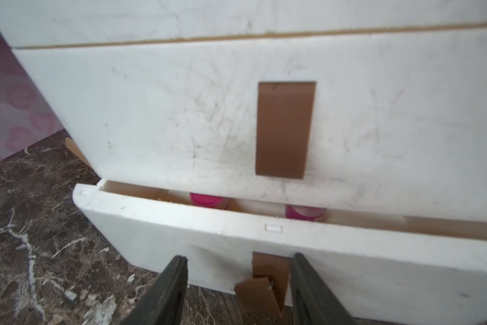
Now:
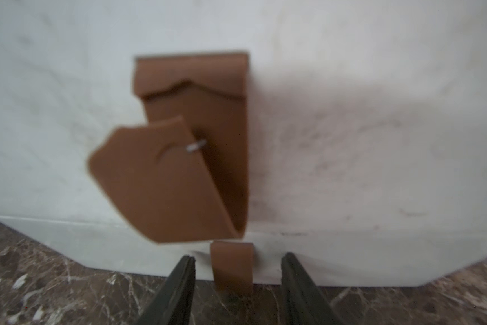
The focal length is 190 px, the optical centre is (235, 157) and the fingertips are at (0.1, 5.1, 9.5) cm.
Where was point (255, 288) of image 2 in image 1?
[283, 306]
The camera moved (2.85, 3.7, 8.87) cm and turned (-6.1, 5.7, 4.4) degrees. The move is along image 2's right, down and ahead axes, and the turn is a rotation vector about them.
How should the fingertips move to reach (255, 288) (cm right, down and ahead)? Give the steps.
Match in image 1: (283, 306)
Lens distortion: small, but non-square pixels can throw off triangulation
Depth by eye ≈ 12.7 cm
Right of the camera ≈ 1.4 cm
Down from the camera ≈ 8.2 cm
Offset = (right, down, depth) − fingertips = (1.4, 8.2, 12.7) − (0.1, 5.1, 9.5) = (1.3, 3.1, 3.2) cm
Would closing now pinch that exact spot? no
